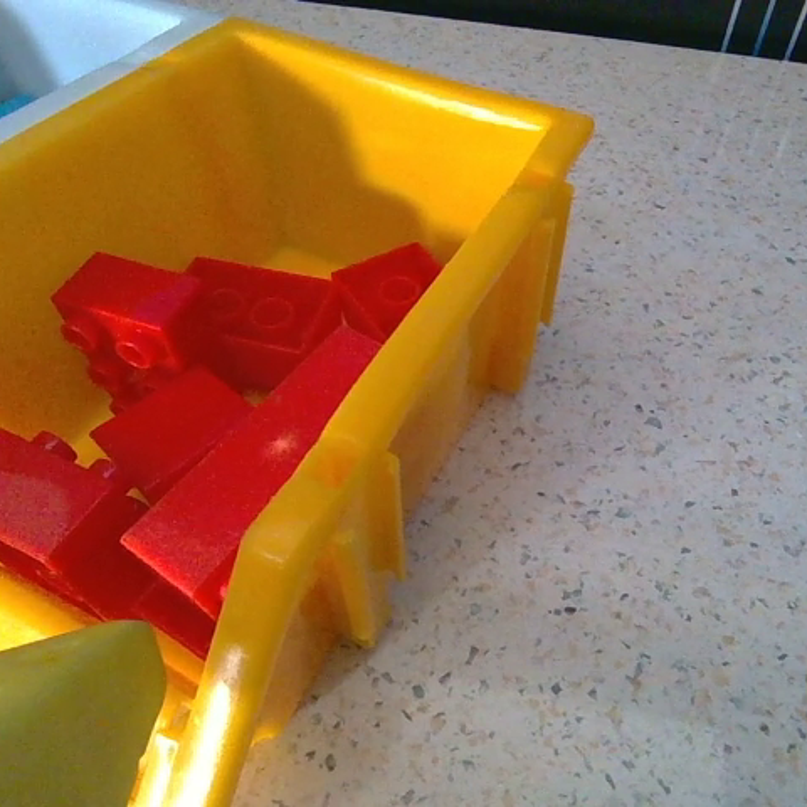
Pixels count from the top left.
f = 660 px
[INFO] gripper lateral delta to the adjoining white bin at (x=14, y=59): left 17.4 centimetres
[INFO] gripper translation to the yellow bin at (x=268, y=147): left 6.9 centimetres; up 5.5 centimetres; forward 15.8 centimetres
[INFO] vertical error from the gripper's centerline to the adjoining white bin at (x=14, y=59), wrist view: up 8.2 centimetres
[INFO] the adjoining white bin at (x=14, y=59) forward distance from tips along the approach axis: 20.6 centimetres
